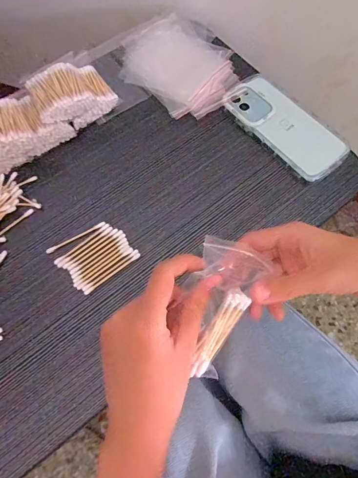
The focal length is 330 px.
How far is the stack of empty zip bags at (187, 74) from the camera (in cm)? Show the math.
Edges: (137, 32), (226, 100)
Actual span parallel to the image plane ≈ 15.6 cm
Span in the image = sqrt((226 - 137)^2 + (100 - 32)^2) = 112 px
Distance = focal length * actual span / span in the image = 330 * 15.6 / 112 = 46.0 cm
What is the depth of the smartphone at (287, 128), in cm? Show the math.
Edges: (235, 89), (335, 168)
Actual span parallel to the image plane ≈ 16.4 cm
Span in the image = sqrt((335 - 235)^2 + (168 - 89)^2) = 127 px
Distance = focal length * actual span / span in the image = 330 * 16.4 / 127 = 42.6 cm
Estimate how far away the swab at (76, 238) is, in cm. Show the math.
Edges: (46, 253), (106, 223)
Actual span parallel to the image plane ≈ 7.6 cm
Span in the image = sqrt((106 - 46)^2 + (253 - 223)^2) = 67 px
Distance = focal length * actual span / span in the image = 330 * 7.6 / 67 = 37.4 cm
